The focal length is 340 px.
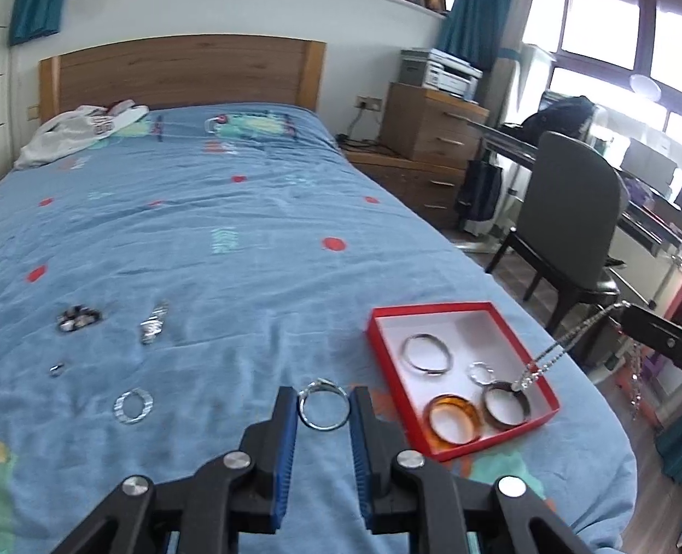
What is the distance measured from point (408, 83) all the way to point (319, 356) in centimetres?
187.6

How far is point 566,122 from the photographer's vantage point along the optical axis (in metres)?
1.129

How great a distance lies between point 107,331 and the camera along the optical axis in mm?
345

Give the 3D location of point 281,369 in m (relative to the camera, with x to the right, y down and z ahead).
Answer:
(-0.066, 0.102, 0.360)

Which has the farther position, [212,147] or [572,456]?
[212,147]

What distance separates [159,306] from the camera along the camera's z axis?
0.401 meters

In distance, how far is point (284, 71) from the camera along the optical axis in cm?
154.2

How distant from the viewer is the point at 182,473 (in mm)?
239

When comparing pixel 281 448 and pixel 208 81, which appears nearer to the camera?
pixel 281 448

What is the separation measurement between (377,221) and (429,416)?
0.509 m

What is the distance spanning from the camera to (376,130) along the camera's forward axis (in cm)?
200.5

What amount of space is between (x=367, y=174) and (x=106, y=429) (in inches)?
66.08

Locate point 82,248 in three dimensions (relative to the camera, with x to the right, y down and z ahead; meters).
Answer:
(-0.460, -0.063, 0.472)

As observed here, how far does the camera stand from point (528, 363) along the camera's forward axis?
1.319ft

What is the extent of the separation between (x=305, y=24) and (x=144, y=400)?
1.923 metres

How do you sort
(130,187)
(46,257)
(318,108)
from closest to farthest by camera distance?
(46,257) < (130,187) < (318,108)

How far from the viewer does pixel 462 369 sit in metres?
0.416
